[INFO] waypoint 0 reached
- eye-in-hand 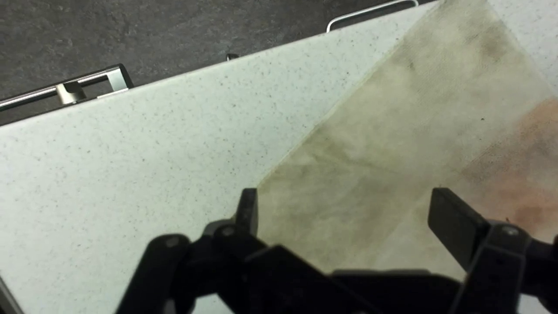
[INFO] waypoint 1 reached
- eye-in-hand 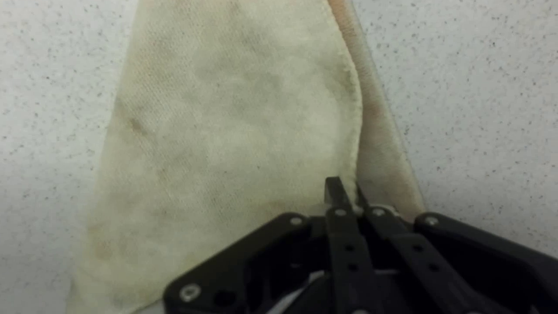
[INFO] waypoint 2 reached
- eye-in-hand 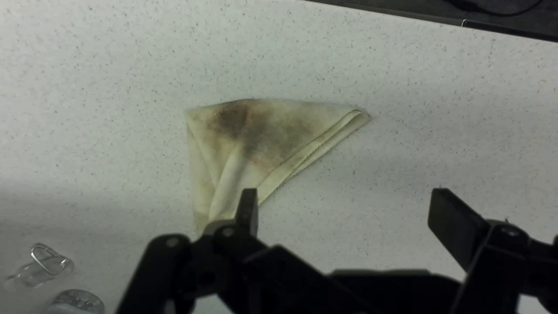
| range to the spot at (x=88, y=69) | 33 centimetres |
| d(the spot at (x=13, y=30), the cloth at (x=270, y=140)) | 28 centimetres |
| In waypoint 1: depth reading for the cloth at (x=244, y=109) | 20 centimetres |
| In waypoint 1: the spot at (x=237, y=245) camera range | 11 centimetres |
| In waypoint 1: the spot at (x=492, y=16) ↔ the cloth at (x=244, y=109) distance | 15 centimetres |
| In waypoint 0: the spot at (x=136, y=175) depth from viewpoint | 30 centimetres |
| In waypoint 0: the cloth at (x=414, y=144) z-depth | 29 centimetres |
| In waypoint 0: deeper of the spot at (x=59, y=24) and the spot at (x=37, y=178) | the spot at (x=59, y=24) |
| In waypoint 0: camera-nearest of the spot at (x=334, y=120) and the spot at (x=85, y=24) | the spot at (x=334, y=120) |
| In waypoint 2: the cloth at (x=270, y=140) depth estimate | 37 centimetres |
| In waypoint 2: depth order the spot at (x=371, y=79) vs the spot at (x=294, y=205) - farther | the spot at (x=294, y=205) |
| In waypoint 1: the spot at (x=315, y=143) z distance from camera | 21 centimetres |
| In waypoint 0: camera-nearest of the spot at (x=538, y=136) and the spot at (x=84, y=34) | the spot at (x=538, y=136) |
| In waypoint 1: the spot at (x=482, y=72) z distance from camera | 19 centimetres |
